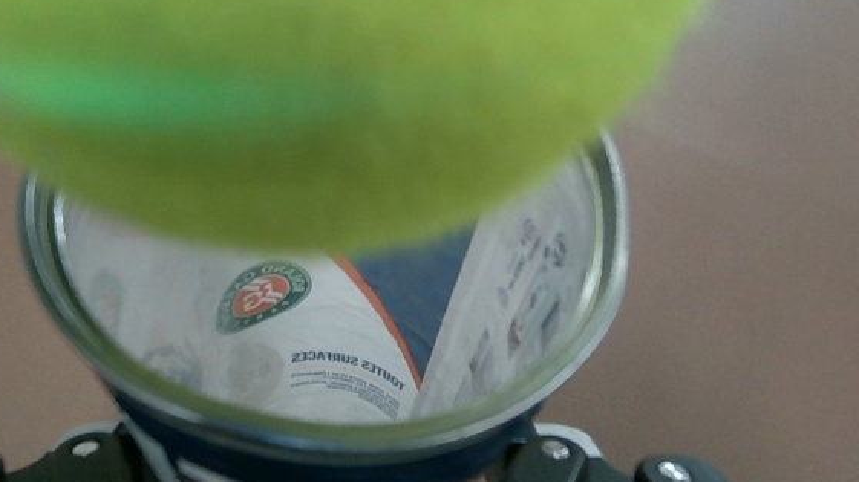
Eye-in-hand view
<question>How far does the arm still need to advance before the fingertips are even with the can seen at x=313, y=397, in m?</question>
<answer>0.014 m from the fingertips.</answer>
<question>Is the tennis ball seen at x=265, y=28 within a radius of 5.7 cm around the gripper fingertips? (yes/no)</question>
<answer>no</answer>
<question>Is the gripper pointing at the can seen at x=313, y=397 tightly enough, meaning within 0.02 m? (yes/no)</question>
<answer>yes</answer>
